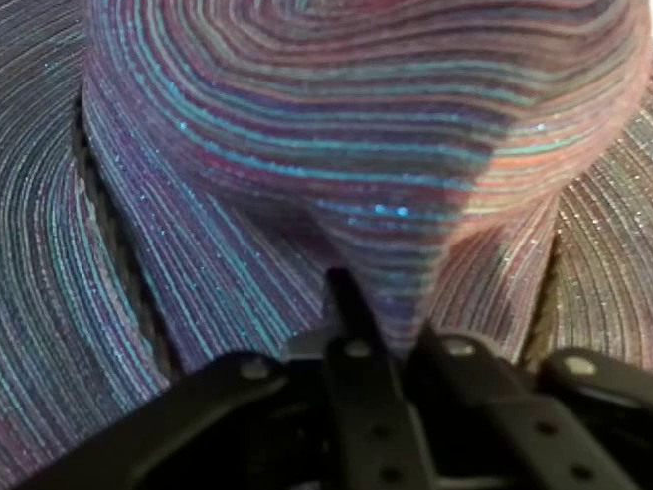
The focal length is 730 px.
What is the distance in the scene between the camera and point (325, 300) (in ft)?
0.525

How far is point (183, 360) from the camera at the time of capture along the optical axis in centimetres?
17.9

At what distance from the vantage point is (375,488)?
0.088 metres

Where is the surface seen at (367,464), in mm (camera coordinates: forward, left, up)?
(92, -5, -27)

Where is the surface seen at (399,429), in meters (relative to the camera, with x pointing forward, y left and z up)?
(0.100, -0.009, -0.025)

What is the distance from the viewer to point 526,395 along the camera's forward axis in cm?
11.4

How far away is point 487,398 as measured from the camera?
0.369 ft

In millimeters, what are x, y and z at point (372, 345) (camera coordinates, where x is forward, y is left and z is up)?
(134, -8, -18)

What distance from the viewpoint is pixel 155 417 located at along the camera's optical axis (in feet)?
0.348

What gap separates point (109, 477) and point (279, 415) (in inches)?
1.36

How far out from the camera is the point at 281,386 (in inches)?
4.77

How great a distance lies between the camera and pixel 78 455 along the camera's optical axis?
9.6 cm

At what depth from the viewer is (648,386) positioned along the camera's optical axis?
0.400 ft
